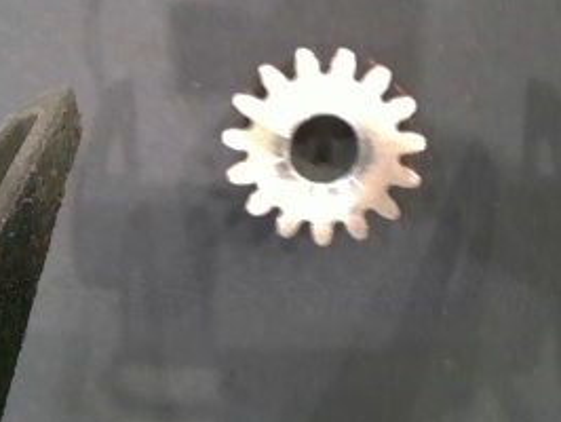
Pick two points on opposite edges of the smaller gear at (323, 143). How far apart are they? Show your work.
Real size ≈ 3.7 cm
Opposite edges: (309, 52), (337, 222)
Size in pixels = sqrt((337 - 309)^2 + (222 - 52)^2) = 172 px
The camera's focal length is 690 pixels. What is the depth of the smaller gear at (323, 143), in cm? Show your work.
Depth = focal length * real size / size in pixels = 690 * 3.7 / 172 = 14.8 cm
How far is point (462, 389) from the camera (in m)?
0.175
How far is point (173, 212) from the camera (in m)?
0.171
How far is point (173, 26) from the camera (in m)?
0.162
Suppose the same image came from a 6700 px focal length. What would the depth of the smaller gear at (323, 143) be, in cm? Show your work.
Depth = focal length * real size / size in pixels = 6700 * 3.7 / 172 = 144.1 cm
